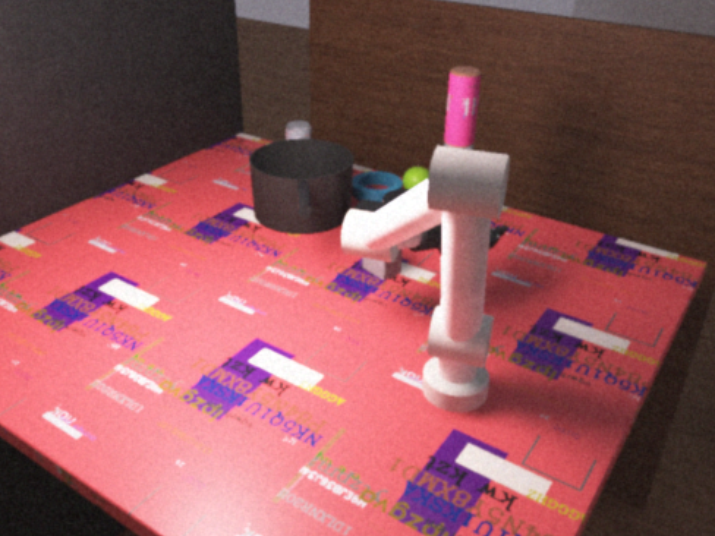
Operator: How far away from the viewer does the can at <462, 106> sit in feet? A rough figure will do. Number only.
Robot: 4
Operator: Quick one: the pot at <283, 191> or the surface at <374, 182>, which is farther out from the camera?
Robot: surface at <374, 182>
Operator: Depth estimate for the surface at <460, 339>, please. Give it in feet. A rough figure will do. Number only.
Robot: 3
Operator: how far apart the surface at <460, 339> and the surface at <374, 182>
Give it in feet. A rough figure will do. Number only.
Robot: 2
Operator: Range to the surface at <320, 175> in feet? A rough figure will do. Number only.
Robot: 5
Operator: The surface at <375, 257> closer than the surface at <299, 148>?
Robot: Yep
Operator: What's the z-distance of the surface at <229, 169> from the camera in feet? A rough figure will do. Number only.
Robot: 5
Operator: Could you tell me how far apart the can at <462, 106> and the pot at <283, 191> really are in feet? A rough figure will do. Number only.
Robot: 1
